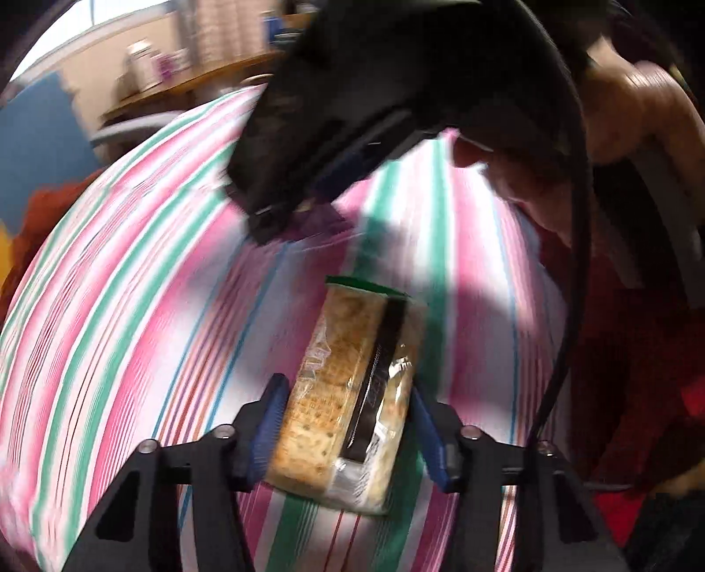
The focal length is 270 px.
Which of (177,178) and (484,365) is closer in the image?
(484,365)

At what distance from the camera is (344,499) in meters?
0.08

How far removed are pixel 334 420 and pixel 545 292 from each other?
180mm

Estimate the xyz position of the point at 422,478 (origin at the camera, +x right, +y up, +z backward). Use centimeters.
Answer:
(3.7, -8.4, -10.9)

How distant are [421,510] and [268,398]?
0.303ft

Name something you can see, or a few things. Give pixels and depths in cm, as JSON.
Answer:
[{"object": "striped table", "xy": [132, 308], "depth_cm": 14.7}, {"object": "cracker packet", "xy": [353, 396], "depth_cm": 10.5}]

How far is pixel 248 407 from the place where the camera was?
90 millimetres

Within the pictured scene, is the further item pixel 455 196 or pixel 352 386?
pixel 455 196

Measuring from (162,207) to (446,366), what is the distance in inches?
10.52

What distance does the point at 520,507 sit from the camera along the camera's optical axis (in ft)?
0.16

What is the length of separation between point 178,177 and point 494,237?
0.31 meters

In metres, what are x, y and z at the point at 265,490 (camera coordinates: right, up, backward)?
(-0.039, -0.088, -0.103)

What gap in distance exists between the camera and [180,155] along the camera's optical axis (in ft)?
0.80

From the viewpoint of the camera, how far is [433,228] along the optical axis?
193 mm

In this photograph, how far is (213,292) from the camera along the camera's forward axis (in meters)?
0.16

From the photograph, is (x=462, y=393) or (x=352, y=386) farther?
(x=462, y=393)

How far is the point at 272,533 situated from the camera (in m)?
0.09

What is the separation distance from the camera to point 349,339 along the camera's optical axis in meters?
0.12
